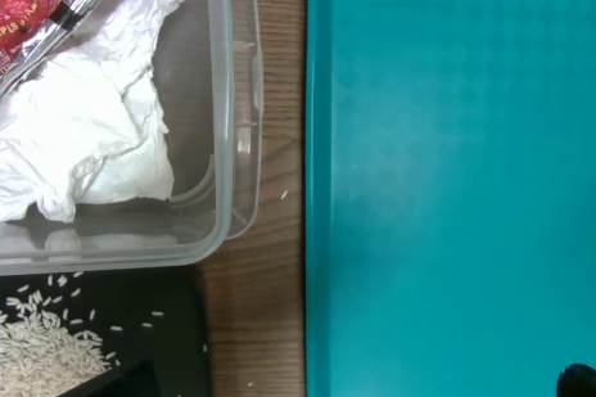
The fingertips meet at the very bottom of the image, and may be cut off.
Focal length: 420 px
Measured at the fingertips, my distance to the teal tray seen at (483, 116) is 23 centimetres.
